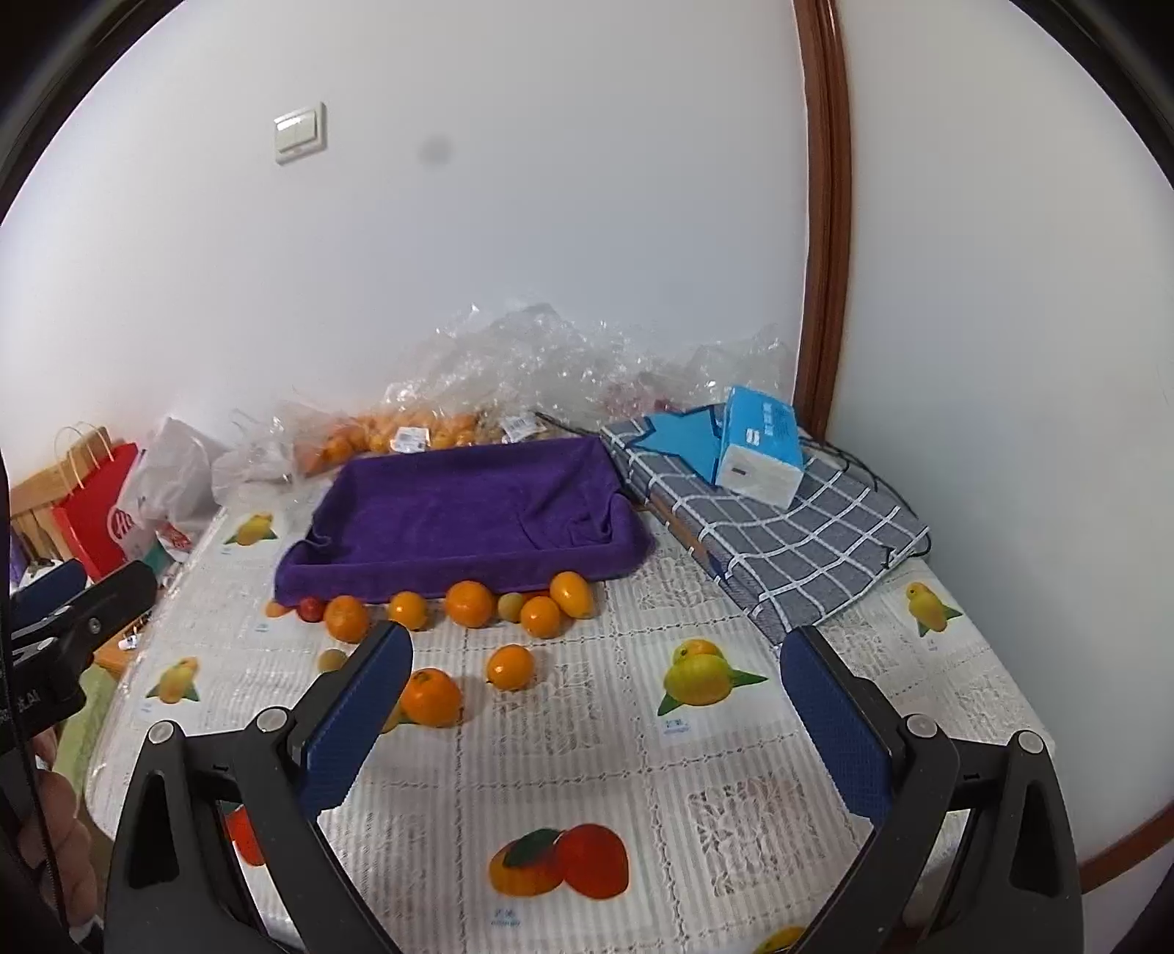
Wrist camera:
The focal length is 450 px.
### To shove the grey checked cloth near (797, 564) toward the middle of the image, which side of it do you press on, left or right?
Right.

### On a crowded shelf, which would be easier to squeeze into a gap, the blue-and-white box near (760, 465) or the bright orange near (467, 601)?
The bright orange.

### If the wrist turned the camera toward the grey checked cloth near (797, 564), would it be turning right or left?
Right.

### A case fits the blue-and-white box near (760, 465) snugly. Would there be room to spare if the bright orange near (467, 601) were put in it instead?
Yes.

